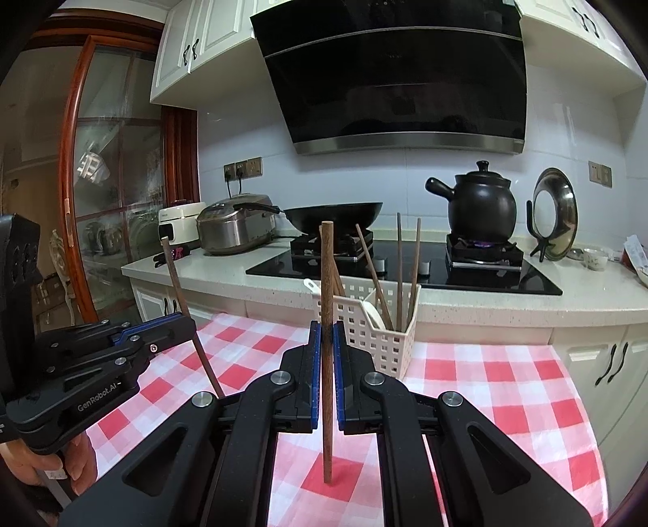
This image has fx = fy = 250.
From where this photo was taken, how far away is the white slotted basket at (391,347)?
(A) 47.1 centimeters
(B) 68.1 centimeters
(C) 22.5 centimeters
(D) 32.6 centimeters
(D)
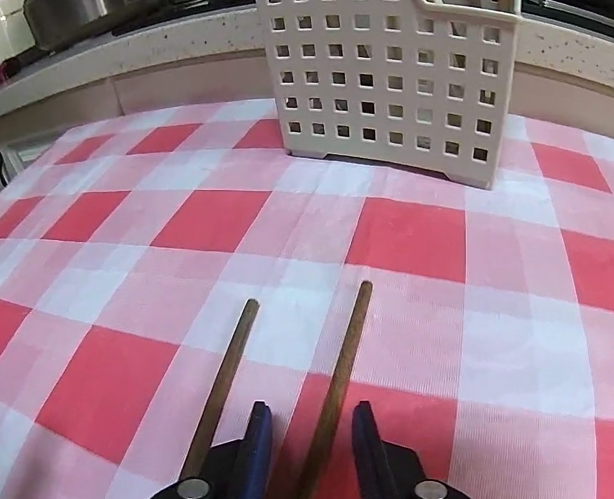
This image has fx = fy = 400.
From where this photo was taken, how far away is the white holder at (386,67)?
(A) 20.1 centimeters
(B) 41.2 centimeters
(A)
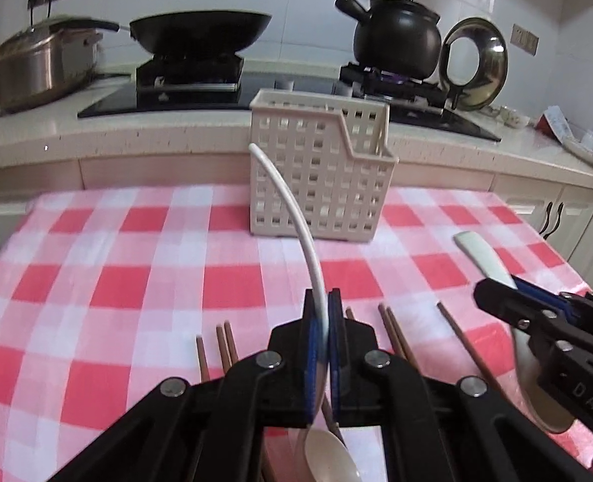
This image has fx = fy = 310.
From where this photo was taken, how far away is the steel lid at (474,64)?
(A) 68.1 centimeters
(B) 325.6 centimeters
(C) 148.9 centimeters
(A)
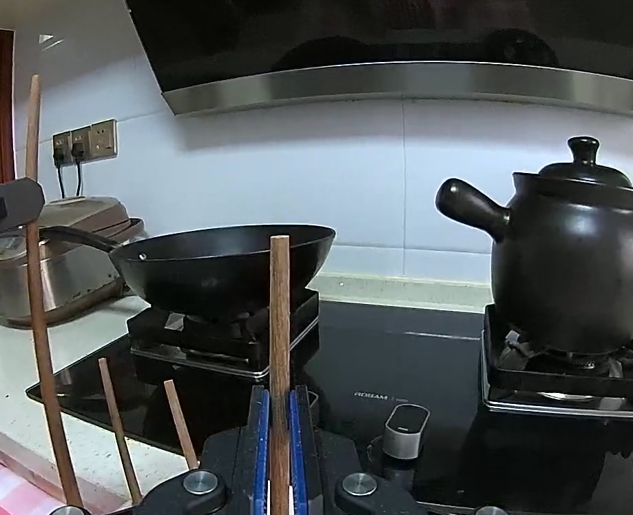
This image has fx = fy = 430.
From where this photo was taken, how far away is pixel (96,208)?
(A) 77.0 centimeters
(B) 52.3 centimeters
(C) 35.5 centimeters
(A)
